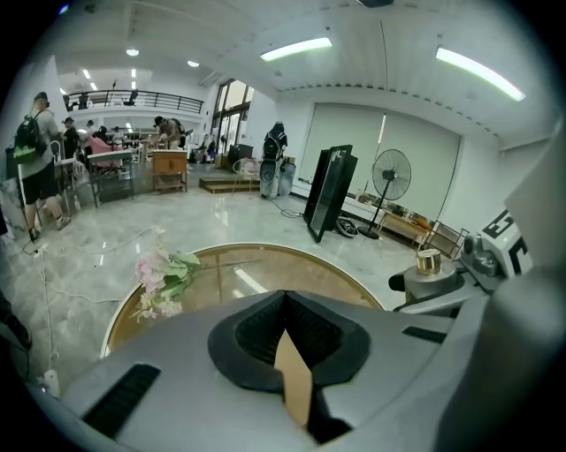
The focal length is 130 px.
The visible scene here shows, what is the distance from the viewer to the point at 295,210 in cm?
226.9

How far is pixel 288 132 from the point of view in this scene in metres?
2.898

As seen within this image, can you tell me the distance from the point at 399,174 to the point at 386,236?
1191mm

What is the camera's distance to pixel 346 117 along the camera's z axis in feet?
7.299

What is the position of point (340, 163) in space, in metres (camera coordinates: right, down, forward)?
(0.507, -0.582, 1.085)

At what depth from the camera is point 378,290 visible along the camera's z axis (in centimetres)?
90.1

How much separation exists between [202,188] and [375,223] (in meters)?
3.545

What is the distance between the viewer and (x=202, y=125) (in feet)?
15.194

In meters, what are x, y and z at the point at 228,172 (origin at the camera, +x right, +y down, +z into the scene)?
(-1.497, -1.514, 3.329)

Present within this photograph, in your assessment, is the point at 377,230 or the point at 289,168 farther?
the point at 289,168

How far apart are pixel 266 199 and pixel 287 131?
195.9 cm

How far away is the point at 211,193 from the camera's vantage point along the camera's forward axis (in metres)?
2.165

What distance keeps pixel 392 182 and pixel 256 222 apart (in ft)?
6.526

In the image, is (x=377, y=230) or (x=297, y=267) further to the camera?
(x=377, y=230)

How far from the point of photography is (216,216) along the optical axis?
1454 mm

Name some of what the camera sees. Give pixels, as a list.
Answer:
- container (430, 270)
- table (221, 274)

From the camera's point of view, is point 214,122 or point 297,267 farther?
point 214,122

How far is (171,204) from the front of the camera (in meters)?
1.476
